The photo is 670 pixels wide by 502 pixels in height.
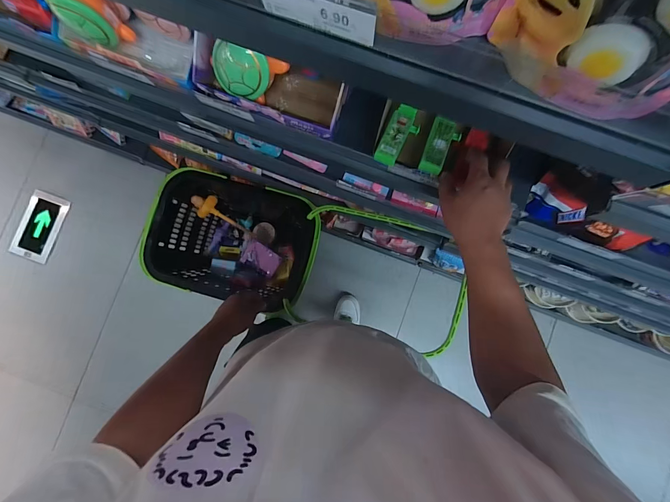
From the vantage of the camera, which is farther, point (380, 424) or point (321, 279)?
point (321, 279)

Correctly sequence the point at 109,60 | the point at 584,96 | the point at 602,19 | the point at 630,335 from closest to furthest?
the point at 602,19, the point at 584,96, the point at 109,60, the point at 630,335

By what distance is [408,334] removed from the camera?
1.31 m

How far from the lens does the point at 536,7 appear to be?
22.8 centimetres

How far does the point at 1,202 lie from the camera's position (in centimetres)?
142.9

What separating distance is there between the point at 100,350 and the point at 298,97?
1.39 metres

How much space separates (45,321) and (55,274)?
8.99 inches

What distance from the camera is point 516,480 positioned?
213 millimetres

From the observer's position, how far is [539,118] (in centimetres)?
30.5

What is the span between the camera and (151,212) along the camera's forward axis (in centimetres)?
102.8

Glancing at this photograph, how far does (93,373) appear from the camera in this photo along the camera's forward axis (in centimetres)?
135.1

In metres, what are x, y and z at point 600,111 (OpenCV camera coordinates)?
(0.213, -0.112, 0.260)

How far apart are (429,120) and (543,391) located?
0.40 metres

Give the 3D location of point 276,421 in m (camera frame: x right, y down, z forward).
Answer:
(-0.048, 0.140, 0.270)

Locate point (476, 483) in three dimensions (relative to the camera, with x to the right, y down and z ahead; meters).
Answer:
(0.093, 0.153, 0.215)

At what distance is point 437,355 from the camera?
84.7 centimetres

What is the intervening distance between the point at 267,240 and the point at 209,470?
1123 millimetres

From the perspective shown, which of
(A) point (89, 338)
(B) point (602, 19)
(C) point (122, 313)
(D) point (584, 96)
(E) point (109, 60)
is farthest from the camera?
(A) point (89, 338)

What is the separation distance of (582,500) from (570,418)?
0.16m

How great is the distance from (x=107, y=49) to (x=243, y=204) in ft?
2.59

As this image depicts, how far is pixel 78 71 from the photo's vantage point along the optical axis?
76.1 centimetres

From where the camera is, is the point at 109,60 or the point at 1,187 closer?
the point at 109,60

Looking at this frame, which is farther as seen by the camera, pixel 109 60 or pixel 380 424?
pixel 109 60
